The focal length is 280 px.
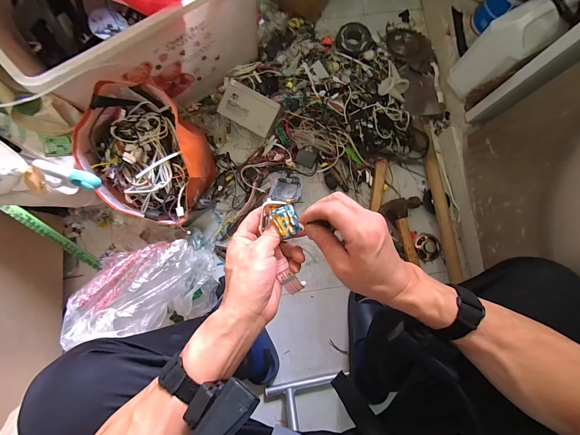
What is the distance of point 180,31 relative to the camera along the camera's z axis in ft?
1.85

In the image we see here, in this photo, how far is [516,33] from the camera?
0.54 meters

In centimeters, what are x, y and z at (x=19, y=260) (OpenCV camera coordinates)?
(-56.7, 9.1, 58.5)

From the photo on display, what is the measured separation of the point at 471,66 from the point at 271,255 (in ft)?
2.27

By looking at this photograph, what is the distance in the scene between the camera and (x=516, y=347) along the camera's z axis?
10.72 inches

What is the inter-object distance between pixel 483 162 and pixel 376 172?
242 mm

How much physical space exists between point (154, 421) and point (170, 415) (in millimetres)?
16

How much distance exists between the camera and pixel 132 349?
0.35m

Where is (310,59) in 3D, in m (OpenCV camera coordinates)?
(0.060, -0.465, 0.816)

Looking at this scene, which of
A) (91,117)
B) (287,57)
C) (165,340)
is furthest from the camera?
(287,57)

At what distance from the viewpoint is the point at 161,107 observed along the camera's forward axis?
0.64m

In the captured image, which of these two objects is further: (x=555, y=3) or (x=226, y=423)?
(x=555, y=3)

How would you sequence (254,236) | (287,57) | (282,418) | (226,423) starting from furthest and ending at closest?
(287,57) → (282,418) → (254,236) → (226,423)

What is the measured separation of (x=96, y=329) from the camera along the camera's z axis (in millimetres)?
442

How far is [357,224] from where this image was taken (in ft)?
0.90

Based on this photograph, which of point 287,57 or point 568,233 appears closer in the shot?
point 568,233

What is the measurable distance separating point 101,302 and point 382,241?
0.48 m

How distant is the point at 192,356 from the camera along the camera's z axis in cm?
27.3

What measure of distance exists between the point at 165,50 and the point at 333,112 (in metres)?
0.42

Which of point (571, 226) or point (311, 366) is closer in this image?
point (571, 226)

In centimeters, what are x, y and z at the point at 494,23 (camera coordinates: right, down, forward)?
(42.8, -40.5, 58.0)

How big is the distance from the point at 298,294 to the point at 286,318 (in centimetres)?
7.0

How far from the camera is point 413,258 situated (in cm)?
70.5
